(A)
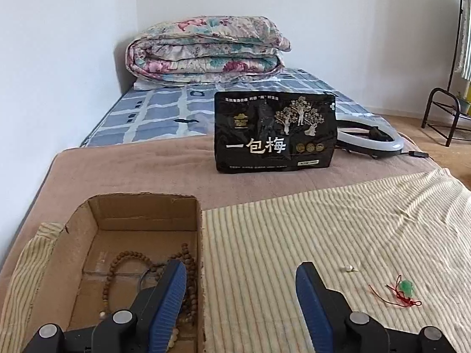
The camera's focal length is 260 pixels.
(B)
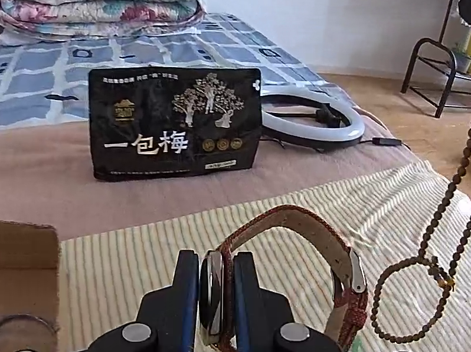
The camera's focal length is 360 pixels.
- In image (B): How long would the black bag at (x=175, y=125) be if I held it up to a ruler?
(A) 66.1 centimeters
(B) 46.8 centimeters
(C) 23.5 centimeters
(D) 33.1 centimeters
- C
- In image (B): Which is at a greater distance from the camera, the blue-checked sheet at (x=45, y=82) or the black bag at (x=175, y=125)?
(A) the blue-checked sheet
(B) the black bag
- A
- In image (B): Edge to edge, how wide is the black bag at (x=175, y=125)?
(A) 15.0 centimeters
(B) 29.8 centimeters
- A
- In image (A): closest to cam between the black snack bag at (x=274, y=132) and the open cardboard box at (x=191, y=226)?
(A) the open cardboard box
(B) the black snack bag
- A
